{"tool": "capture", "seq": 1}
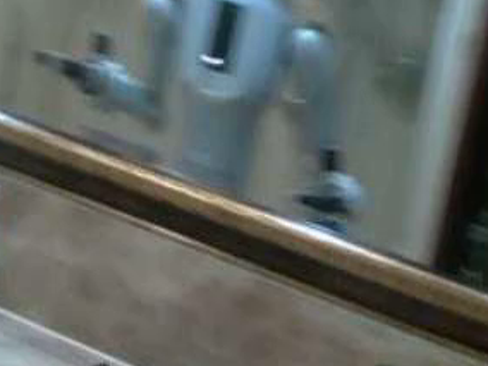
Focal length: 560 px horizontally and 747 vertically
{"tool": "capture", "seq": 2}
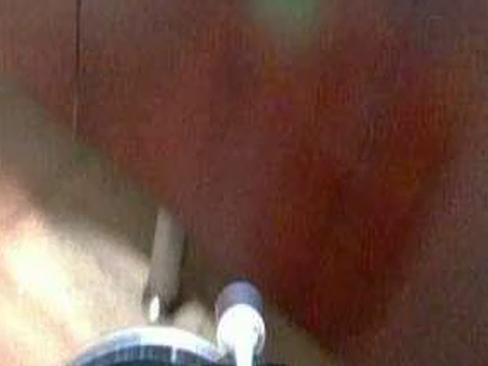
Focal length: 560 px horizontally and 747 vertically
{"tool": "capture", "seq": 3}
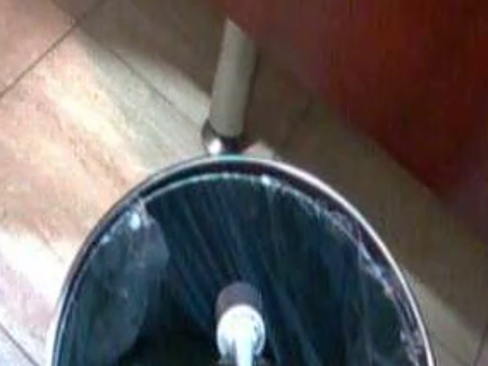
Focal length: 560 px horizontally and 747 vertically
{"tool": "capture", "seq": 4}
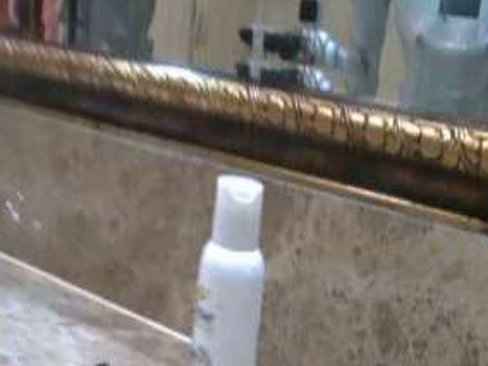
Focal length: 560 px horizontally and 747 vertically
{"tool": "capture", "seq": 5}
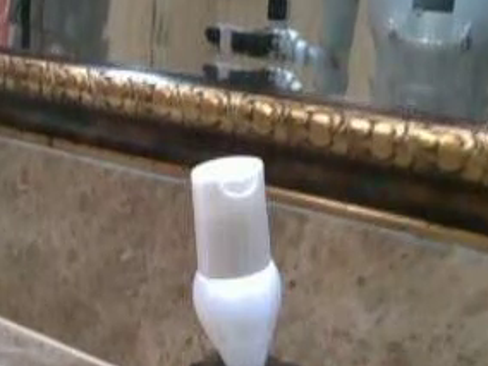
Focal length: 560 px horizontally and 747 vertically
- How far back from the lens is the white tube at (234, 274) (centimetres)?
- Relative to the camera, the white tube at (234, 274) sits at a depth of 20.5 centimeters.
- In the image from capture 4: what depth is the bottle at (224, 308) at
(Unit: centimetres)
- The bottle at (224, 308) lies at roughly 31.5 centimeters from the camera.
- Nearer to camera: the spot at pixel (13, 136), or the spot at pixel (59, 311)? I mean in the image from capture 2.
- Of the spot at pixel (13, 136) and the spot at pixel (59, 311), the camera is closer to the spot at pixel (59, 311).
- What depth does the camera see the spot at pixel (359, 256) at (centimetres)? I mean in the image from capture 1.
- Relative to the camera, the spot at pixel (359, 256) sits at a depth of 58.6 centimeters.
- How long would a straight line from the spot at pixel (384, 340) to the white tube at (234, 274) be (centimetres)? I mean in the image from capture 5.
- distance from the spot at pixel (384, 340) to the white tube at (234, 274) is roughly 19.3 centimeters
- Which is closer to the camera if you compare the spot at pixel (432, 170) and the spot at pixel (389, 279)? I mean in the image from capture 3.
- Weighing the spot at pixel (432, 170) against the spot at pixel (389, 279) for camera distance, the nearer is the spot at pixel (389, 279).
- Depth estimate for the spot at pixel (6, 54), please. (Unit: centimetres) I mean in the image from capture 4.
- The camera is separated from the spot at pixel (6, 54) by 56.9 centimeters.
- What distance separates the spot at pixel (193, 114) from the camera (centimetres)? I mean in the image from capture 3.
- Measured from the camera, the spot at pixel (193, 114) is 76.0 centimeters away.
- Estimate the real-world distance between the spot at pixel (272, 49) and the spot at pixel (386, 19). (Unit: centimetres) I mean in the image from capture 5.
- The distance from the spot at pixel (272, 49) to the spot at pixel (386, 19) is 25.6 centimeters.
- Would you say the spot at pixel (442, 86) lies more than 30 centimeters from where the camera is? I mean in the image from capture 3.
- Yes.
